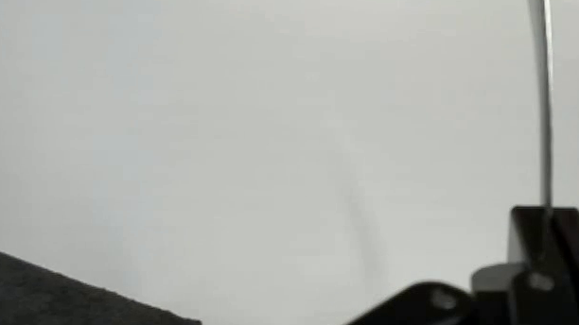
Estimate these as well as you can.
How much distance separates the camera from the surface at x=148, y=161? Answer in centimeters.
It's 29.5 centimeters away.
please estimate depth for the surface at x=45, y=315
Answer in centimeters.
About 21.4 centimeters.
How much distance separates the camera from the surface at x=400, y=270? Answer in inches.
Estimated at 11.2 inches.
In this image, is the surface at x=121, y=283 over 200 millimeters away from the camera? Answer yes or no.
yes
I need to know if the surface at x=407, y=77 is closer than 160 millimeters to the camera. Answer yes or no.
no
